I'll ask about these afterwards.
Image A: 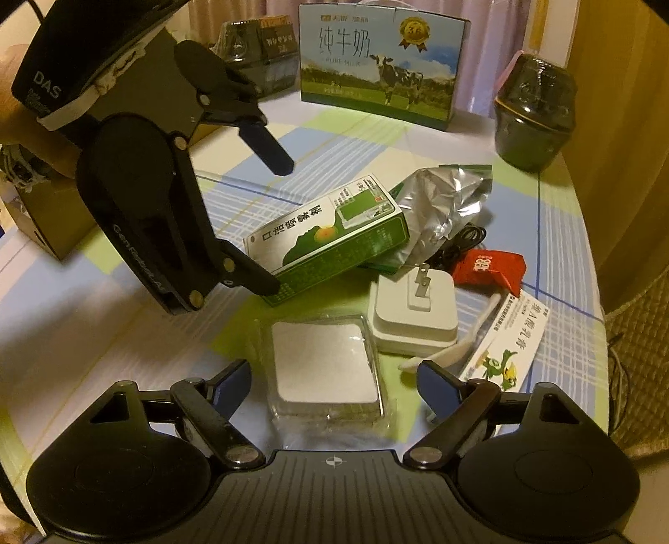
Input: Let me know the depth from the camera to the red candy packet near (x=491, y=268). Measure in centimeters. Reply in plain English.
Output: About 22.4 centimetres.
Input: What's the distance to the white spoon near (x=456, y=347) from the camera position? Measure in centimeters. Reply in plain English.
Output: It's roughly 18.9 centimetres from the lens.
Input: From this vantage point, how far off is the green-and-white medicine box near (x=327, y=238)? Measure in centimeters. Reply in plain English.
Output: Roughly 20.9 centimetres.
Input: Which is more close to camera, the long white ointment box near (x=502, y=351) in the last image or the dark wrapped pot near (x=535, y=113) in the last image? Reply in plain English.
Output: Should be the long white ointment box.
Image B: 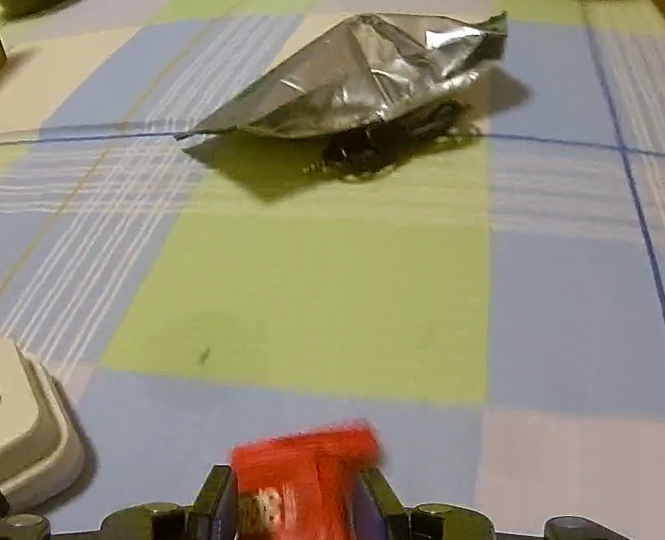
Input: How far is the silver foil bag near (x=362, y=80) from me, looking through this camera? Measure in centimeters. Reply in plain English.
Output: It's about 31.2 centimetres away.
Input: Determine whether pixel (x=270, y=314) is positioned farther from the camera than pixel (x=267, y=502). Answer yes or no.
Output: Yes.
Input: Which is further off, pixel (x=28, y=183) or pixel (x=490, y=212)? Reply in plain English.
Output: Pixel (x=28, y=183).
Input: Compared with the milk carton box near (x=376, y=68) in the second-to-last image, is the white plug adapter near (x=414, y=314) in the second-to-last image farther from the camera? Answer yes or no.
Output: No.
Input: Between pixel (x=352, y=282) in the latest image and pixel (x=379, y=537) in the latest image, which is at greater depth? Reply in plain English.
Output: Probably pixel (x=352, y=282) in the latest image.
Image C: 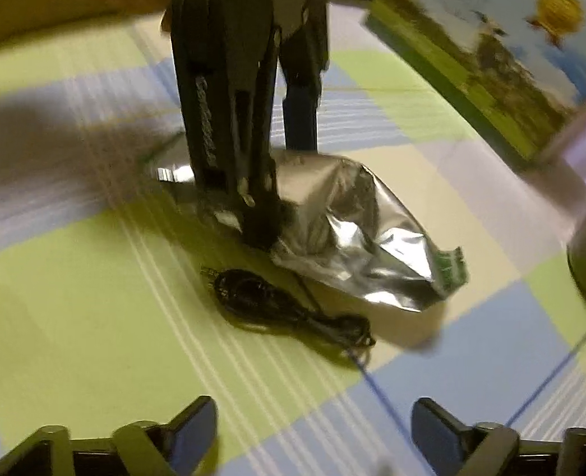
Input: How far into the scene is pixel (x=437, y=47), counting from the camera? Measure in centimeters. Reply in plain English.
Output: It's roughly 42.0 centimetres from the lens.
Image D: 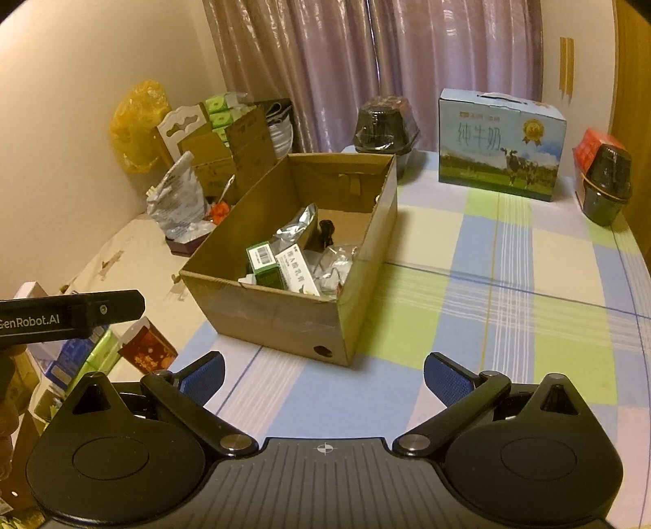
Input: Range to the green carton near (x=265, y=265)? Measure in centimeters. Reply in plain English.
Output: Maybe 35.6 centimetres.
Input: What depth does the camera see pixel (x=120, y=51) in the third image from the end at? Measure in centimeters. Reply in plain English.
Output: 46.4 centimetres.
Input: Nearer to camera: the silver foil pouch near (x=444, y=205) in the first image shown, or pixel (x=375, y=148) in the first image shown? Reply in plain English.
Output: the silver foil pouch near (x=444, y=205) in the first image shown
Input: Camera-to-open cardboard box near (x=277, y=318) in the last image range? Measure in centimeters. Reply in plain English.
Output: The camera is 33.8 centimetres from the open cardboard box near (x=277, y=318) in the last image.
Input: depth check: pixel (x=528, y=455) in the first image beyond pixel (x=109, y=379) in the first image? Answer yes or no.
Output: No.
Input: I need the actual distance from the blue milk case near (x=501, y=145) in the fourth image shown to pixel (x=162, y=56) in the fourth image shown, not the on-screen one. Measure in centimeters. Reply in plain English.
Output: Estimated: 181.5 centimetres.
